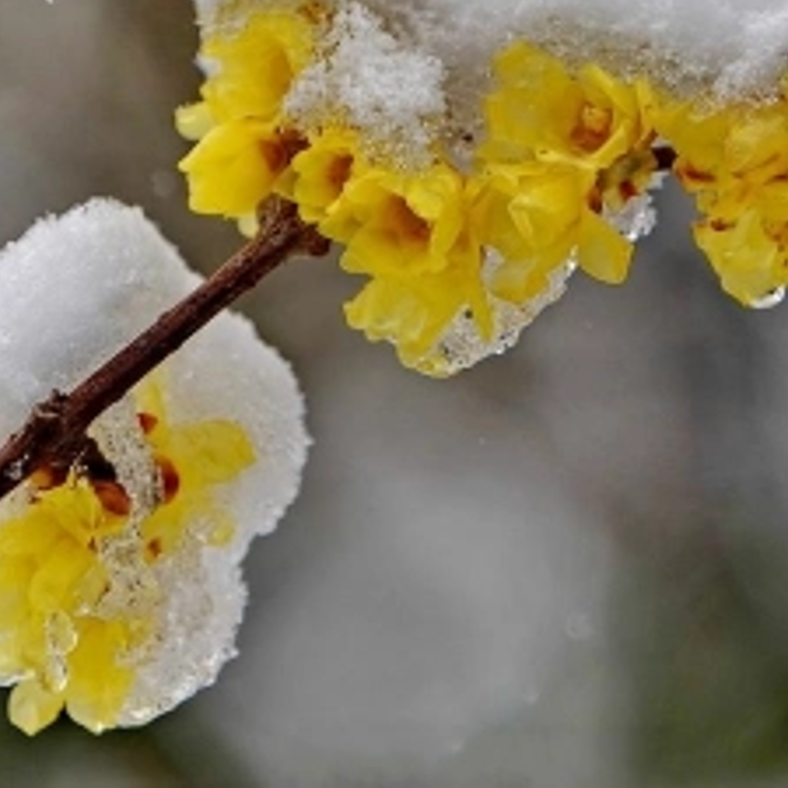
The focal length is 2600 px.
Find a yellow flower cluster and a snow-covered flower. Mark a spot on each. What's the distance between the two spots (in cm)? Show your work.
Yellow flower cluster: at (516, 183), depth ≈ 28.2 cm
Snow-covered flower: at (124, 509), depth ≈ 30.4 cm
Difference in the image plane ≈ 5.9 cm
Depth difference = 30.4 - 28.2 = 2.2 cm
Distance = sqrt(difference in the image plane^2 + depth difference^2) = sqrt(5.9^2 + 2.2^2) = 6.3 cm
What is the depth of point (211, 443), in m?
0.324
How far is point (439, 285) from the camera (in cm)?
28.7
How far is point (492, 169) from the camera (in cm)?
28.5
